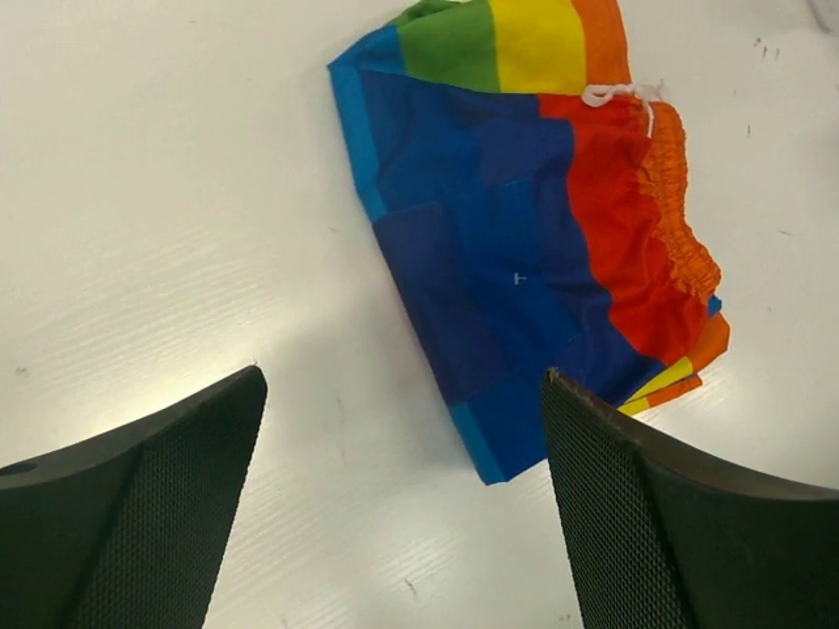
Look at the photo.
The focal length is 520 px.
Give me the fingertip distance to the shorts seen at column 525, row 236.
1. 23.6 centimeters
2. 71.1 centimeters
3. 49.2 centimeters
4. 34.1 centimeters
1
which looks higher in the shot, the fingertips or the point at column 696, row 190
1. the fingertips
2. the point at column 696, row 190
2
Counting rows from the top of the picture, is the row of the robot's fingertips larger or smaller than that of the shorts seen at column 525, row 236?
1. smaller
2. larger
2
